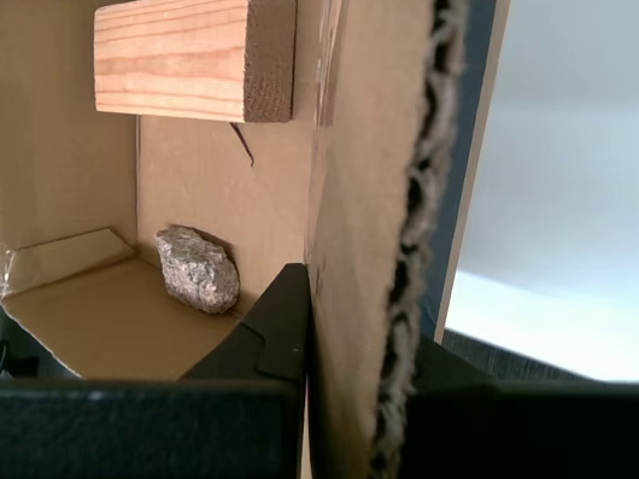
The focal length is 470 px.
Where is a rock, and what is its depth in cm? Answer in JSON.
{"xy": [200, 274], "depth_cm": 28.1}
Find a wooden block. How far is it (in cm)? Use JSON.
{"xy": [203, 52], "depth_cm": 21.6}
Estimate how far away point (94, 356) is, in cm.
25.1
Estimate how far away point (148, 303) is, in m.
0.30
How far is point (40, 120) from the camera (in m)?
0.28
